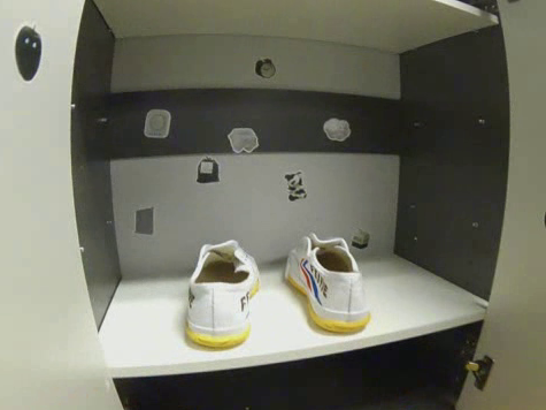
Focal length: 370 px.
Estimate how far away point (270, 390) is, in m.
0.53
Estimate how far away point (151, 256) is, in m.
0.51
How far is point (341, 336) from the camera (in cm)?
36.0
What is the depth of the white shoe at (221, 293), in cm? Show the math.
True span ~ 5.8 cm
Edges: (190, 286), (248, 299)
Span in the image = sqrt((248 - 190)**2 + (299 - 286)**2) = 59 px
Depth = focal length * true span / span in the image = 370 * 5.8 / 59 = 36.4 cm
